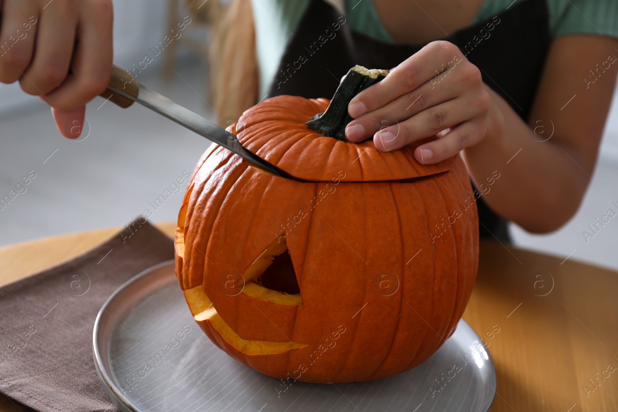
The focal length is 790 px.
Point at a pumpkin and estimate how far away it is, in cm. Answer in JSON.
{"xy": [326, 248], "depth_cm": 57.5}
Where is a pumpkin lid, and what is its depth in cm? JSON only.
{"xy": [318, 149], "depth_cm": 59.0}
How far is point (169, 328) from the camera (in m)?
0.678
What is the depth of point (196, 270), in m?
0.616
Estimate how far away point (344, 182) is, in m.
0.581
